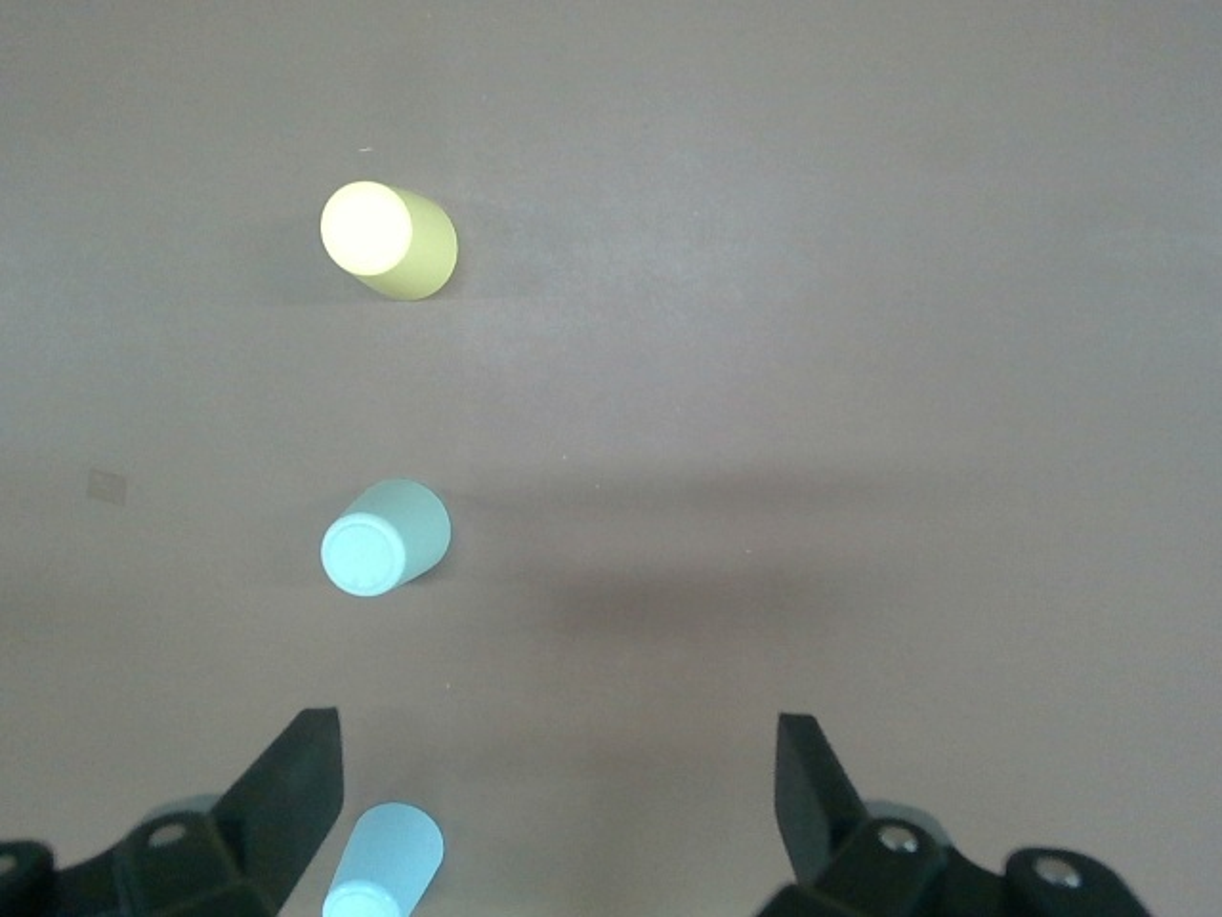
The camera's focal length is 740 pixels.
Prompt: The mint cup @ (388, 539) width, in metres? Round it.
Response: 0.07 metres.

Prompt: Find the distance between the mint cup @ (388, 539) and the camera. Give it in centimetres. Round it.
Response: 48 centimetres.

